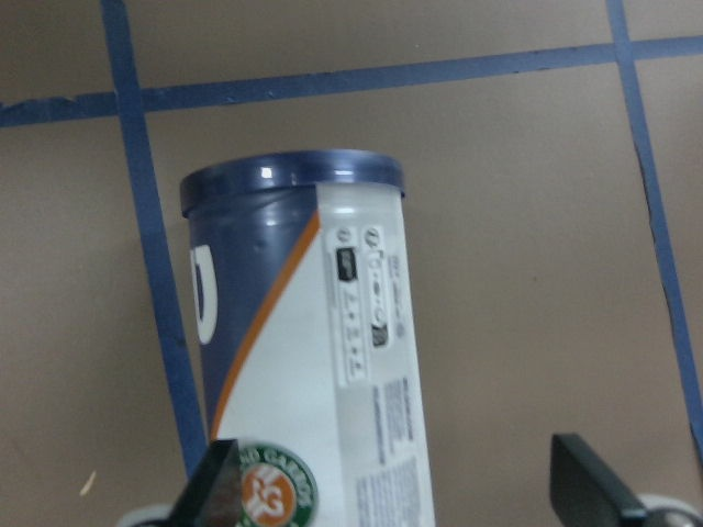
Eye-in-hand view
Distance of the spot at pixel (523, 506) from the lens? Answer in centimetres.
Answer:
Looks like 23.9 centimeters.
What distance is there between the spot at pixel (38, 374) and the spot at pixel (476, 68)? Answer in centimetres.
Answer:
About 23.2 centimeters.
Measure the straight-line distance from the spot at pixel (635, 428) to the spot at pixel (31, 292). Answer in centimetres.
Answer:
I'd say 28.2 centimeters.
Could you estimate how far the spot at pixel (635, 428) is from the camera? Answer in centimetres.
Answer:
25.4 centimeters or so.
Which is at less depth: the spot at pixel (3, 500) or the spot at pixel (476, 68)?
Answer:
The spot at pixel (3, 500) is closest.
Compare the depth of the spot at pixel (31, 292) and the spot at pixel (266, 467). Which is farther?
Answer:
The spot at pixel (31, 292), it's more distant.
